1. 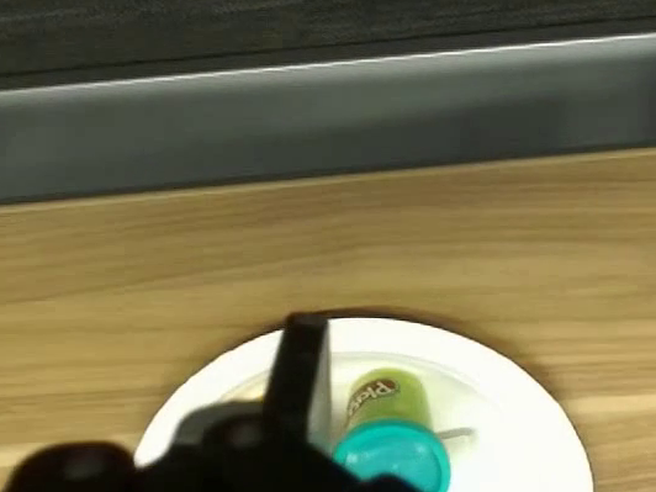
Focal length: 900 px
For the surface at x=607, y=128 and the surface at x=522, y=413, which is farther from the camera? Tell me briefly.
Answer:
The surface at x=607, y=128, I'd say.
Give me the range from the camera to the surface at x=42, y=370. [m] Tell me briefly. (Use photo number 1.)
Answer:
0.425 meters.
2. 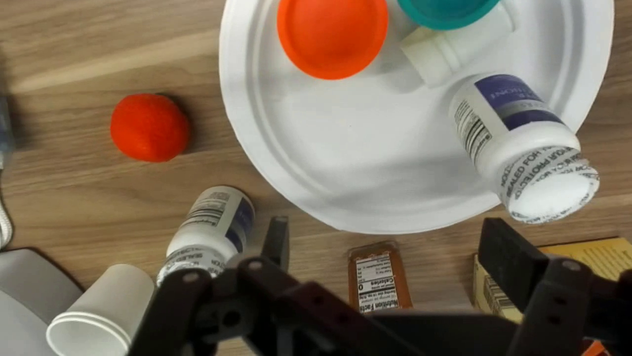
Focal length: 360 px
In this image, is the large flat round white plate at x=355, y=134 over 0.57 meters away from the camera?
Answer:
no
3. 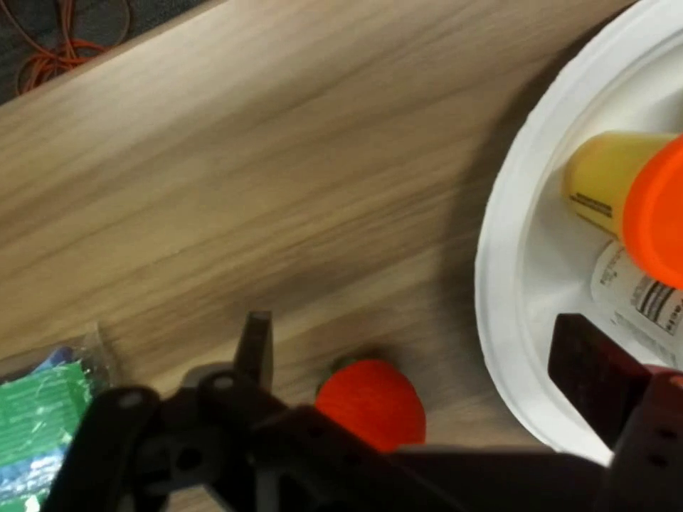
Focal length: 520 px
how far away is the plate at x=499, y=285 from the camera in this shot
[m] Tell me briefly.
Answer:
Maybe 0.204 meters.
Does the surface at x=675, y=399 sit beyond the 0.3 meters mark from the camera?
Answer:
no
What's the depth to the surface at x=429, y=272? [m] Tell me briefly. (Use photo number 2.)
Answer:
I'd say 0.311 meters.
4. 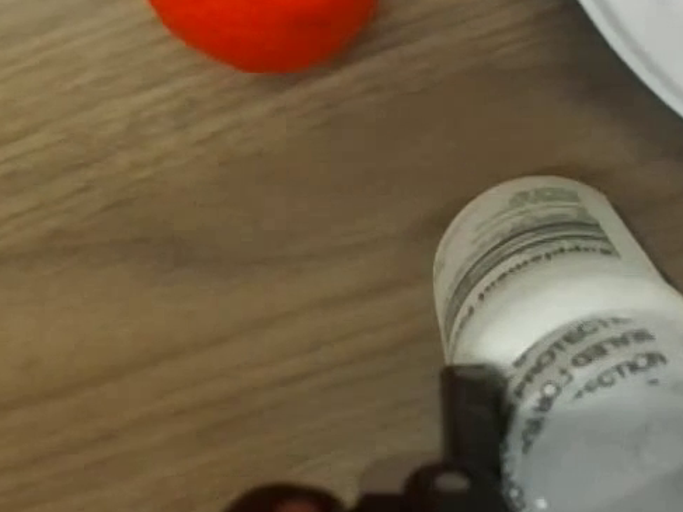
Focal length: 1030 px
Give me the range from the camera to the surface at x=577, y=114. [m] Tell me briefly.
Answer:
0.233 meters or so.
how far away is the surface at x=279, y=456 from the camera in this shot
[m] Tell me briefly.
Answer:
Close to 0.270 meters.
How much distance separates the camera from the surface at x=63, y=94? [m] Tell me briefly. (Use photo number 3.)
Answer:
Roughly 0.179 meters from the viewpoint.
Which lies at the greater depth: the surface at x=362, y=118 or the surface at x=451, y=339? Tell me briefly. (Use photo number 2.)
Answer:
The surface at x=362, y=118 is deeper.
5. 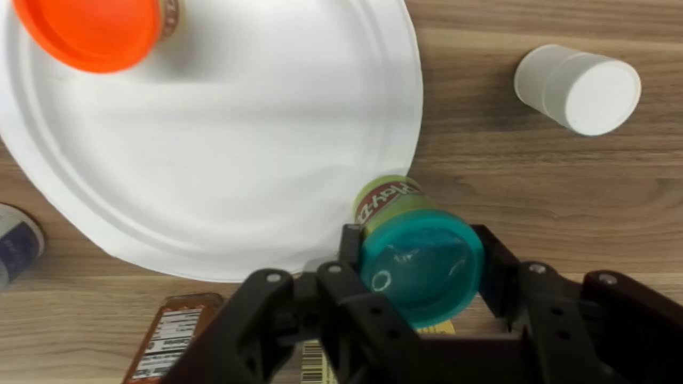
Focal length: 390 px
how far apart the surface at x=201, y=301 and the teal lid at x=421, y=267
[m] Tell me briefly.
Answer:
Looks like 0.186 meters.
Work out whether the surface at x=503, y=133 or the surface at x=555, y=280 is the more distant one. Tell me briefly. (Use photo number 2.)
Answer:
The surface at x=503, y=133.
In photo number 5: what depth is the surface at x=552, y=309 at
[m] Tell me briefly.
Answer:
The camera is 0.097 meters from the surface at x=552, y=309.
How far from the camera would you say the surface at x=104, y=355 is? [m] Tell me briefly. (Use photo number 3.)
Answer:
The depth is 0.215 meters.
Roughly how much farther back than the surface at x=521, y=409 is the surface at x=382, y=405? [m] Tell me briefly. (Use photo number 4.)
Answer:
It's 0.111 meters deeper.
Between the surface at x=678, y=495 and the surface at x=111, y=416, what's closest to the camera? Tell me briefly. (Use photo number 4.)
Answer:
Closer: the surface at x=678, y=495
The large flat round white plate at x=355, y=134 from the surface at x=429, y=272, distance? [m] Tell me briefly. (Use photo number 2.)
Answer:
roughly 0.144 meters
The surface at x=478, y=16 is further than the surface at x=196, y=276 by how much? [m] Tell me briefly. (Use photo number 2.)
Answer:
Approximately 0.054 meters.
